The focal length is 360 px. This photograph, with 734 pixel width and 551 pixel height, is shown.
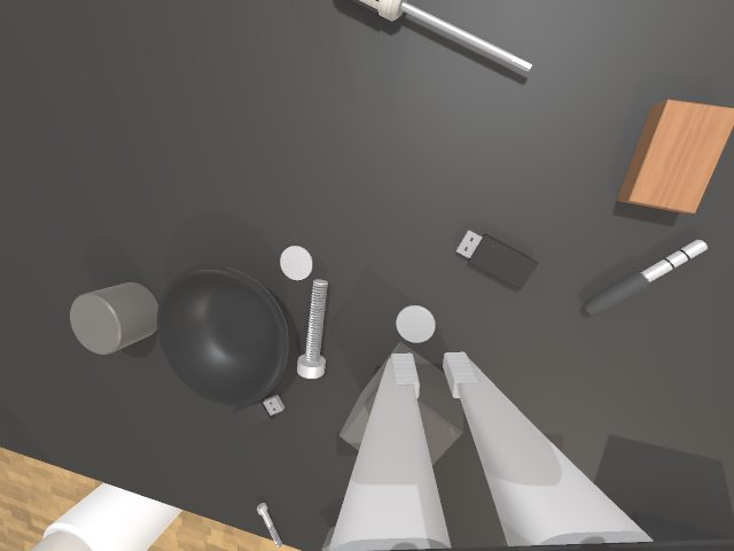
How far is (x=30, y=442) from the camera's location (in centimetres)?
36.8

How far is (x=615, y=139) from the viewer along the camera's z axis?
0.599 ft

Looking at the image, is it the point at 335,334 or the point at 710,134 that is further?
the point at 335,334

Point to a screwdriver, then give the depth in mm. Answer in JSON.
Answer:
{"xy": [400, 6], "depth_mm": 186}

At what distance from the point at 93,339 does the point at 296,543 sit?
0.230 meters

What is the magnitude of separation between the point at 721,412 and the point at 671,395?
1.00 inches

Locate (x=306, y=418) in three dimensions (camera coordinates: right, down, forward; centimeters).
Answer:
(-4.5, 10.8, 27.1)

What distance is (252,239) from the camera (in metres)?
0.250

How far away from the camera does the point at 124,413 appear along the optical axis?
32.2 centimetres

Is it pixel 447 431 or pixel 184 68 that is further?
pixel 184 68

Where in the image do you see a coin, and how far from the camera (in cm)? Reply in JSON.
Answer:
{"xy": [415, 324], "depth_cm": 23.0}

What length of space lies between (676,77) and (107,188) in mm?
361

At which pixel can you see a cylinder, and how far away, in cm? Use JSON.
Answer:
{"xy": [114, 317], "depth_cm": 24.9}

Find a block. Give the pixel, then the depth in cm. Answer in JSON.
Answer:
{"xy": [677, 155], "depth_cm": 16.4}

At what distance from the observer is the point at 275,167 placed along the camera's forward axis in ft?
0.767

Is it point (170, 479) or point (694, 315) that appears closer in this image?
point (694, 315)

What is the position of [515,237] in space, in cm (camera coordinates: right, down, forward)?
(8.5, -2.2, 20.5)

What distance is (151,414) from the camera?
313 mm

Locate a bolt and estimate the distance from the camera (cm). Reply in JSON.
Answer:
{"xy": [312, 357], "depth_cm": 24.3}

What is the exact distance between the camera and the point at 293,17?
0.211 m

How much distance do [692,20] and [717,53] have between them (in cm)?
1.9

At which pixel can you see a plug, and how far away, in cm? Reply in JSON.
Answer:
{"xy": [497, 258], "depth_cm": 20.2}

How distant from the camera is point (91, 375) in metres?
0.323
